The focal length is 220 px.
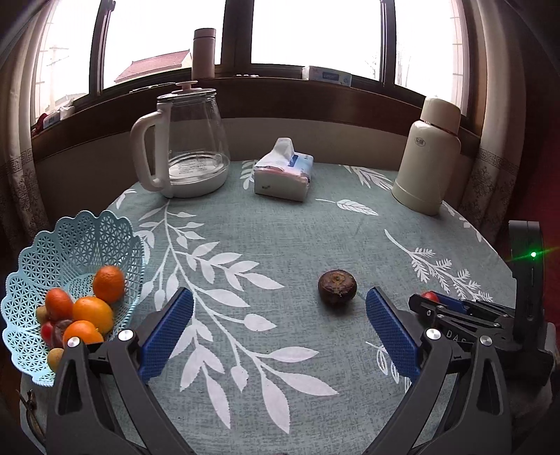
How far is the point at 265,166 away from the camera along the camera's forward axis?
14.14 inches

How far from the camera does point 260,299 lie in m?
0.21

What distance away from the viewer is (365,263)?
255 millimetres

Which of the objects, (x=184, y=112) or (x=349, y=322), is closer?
(x=349, y=322)

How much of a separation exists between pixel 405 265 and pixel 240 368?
0.24 m

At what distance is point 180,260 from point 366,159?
0.60 meters

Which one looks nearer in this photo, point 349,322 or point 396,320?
point 396,320

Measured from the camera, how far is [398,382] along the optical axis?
0.436 ft

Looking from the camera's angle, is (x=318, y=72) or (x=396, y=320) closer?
(x=396, y=320)

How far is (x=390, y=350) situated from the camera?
76 mm

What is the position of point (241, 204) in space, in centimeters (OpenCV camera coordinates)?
(-5.9, -4.1, 34.5)

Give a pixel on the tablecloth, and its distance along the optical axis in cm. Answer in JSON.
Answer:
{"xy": [280, 238], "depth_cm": 28.0}

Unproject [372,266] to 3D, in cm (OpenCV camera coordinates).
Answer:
(11.9, 4.6, 25.2)

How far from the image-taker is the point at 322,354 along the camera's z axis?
0.16 m

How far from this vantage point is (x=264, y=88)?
18.66 inches

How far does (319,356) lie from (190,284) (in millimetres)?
150

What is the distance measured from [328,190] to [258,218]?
177 millimetres

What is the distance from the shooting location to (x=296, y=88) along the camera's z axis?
480 mm
